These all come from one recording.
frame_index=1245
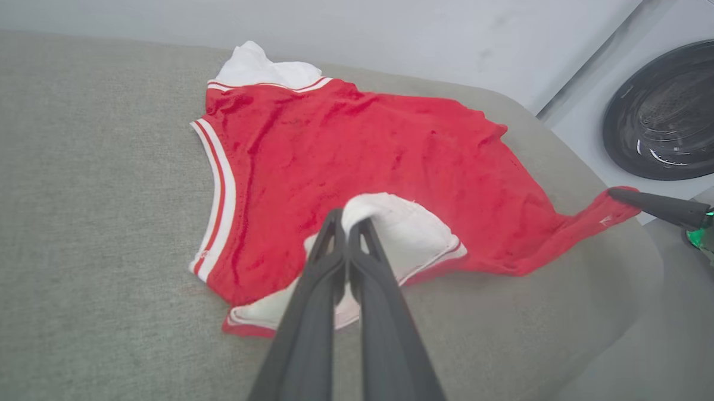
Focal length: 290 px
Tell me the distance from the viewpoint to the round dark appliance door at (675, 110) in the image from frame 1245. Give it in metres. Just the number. 0.946
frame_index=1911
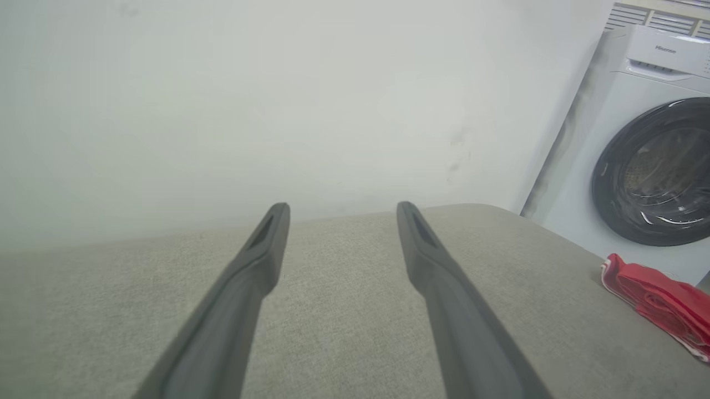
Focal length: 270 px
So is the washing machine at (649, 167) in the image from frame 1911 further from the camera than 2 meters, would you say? no
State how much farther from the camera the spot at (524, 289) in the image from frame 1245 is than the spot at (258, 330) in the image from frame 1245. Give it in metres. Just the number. 0.116
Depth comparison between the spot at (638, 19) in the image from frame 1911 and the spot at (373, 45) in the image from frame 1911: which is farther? spot at (638, 19) in the image from frame 1911
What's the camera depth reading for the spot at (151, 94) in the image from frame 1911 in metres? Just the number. 0.410
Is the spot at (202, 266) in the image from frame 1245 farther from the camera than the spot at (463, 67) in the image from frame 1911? no
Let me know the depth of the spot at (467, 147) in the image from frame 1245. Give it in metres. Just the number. 0.400
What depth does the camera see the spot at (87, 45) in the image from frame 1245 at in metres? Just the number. 0.320
